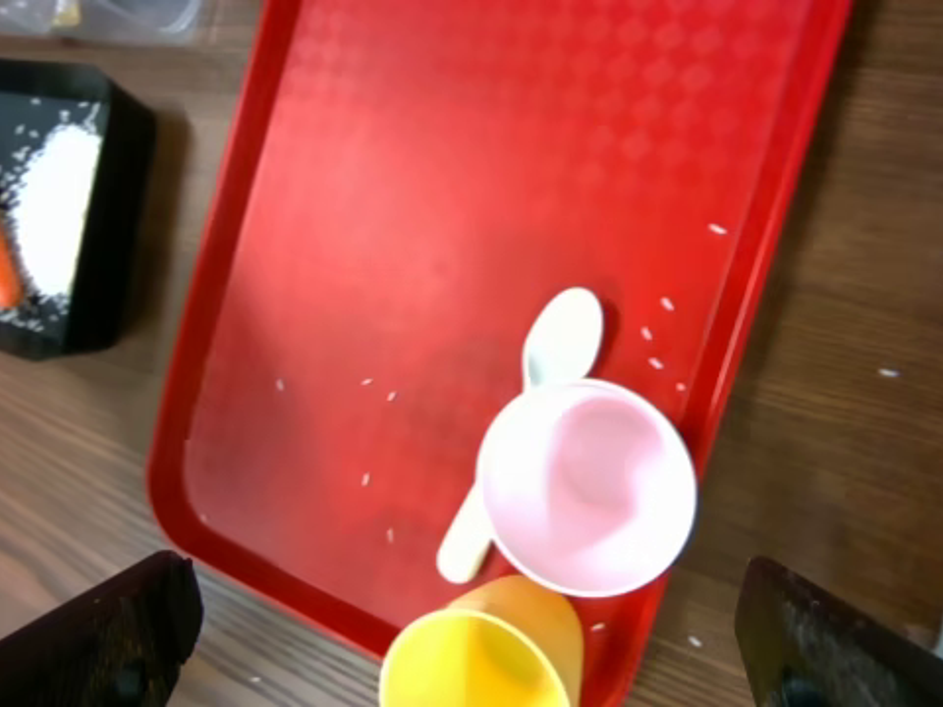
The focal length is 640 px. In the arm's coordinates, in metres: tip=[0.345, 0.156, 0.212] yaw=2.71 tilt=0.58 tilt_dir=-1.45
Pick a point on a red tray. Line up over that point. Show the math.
Red tray: at (496, 154)
Going straight down, the gripper lands at: (612, 452)
Offset right in the picture ≈ -0.058 m
Offset up in the picture ≈ 0.150 m
Picture right, in the arm's axes = (cos(yaw), sin(yaw)) = (cos(2.71), sin(2.71)) = (-0.908, 0.418)
Picture up, in the arm's axes = (-sin(yaw), cos(yaw)) = (-0.418, -0.908)
Move = offset right * picture right + offset up * picture up = -0.058 * (-0.908, 0.418) + 0.150 * (-0.418, -0.908) = (-0.010, -0.160) m
Target = tip + move = (0.345, 0.156) + (-0.010, -0.160) = (0.335, -0.004) m
Distance to move = sqrt((-0.010)^2 + (-0.160)^2) = 0.160 m
Lined up before the move (within 0.02 m)? 0.160 >= 0.02, so no
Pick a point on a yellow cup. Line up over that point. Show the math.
Yellow cup: at (488, 654)
Going straight down, the gripper lands at: (612, 452)
Offset right in the picture ≈ -0.061 m
Offset up in the picture ≈ -0.102 m
Picture right, in the arm's axes = (cos(yaw), sin(yaw)) = (cos(2.71), sin(2.71)) = (-0.908, 0.418)
Picture up, in the arm's axes = (-sin(yaw), cos(yaw)) = (-0.418, -0.908)
Move = offset right * picture right + offset up * picture up = -0.061 * (-0.908, 0.418) + (-0.102) * (-0.418, -0.908) = (0.098, 0.067) m
Target = tip + move = (0.345, 0.156) + (0.098, 0.067) = (0.443, 0.223) m
Distance to move = sqrt(0.098^2 + 0.067^2) = 0.119 m
Lined up before the move (within 0.02 m)? 0.119 >= 0.02, so no
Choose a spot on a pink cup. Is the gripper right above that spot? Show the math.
Pink cup: at (582, 462)
Going straight down, the gripper lands at: (612, 452)
Offset right in the picture ≈ -0.014 m
Offset up in the picture ≈ -0.005 m
Picture right, in the arm's axes = (cos(yaw), sin(yaw)) = (cos(2.71), sin(2.71)) = (-0.908, 0.418)
Picture up, in the arm's axes = (-sin(yaw), cos(yaw)) = (-0.418, -0.908)
Move = offset right * picture right + offset up * picture up = -0.014 * (-0.908, 0.418) + (-0.005) * (-0.418, -0.908) = (0.015, -0.001) m
Target = tip + move = (0.345, 0.156) + (0.015, -0.001) = (0.360, 0.155) m
Distance to move = sqrt(0.015^2 + (-0.001)^2) = 0.015 m
Lined up (within 0.02 m)? 0.015 < 0.02, so yes
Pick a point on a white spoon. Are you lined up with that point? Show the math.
White spoon: at (566, 334)
Going straight down, the gripper lands at: (612, 452)
Offset right in the picture ≈ -0.020 m
Offset up in the picture ≈ 0.056 m
Picture right, in the arm's axes = (cos(yaw), sin(yaw)) = (cos(2.71), sin(2.71)) = (-0.908, 0.418)
Picture up, in the arm's axes = (-sin(yaw), cos(yaw)) = (-0.418, -0.908)
Move = offset right * picture right + offset up * picture up = -0.020 * (-0.908, 0.418) + 0.056 * (-0.418, -0.908) = (-0.005, -0.059) m
Target = tip + move = (0.345, 0.156) + (-0.005, -0.059) = (0.340, 0.097) m
Distance to move = sqrt((-0.005)^2 + (-0.059)^2) = 0.059 m
Lined up (within 0.02 m)? 0.059 >= 0.02, so no
